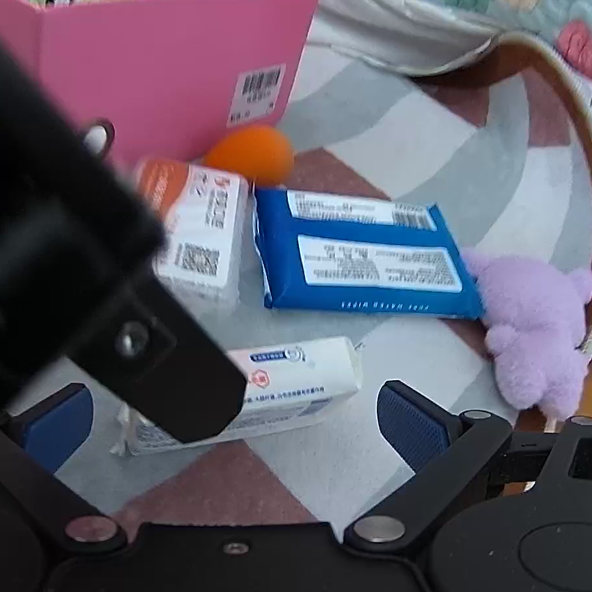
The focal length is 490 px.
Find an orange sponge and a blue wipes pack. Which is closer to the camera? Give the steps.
Orange sponge: at (258, 154), depth ~ 27.0 cm
Blue wipes pack: at (345, 254), depth ~ 24.2 cm
Compare the depths: 24.2 < 27.0
Answer: blue wipes pack
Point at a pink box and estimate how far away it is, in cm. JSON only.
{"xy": [167, 62], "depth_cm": 22.8}
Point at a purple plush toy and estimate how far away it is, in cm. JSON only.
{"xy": [534, 304], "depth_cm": 22.6}
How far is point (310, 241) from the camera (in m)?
0.24
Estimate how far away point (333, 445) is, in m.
0.19
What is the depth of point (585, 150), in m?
0.26
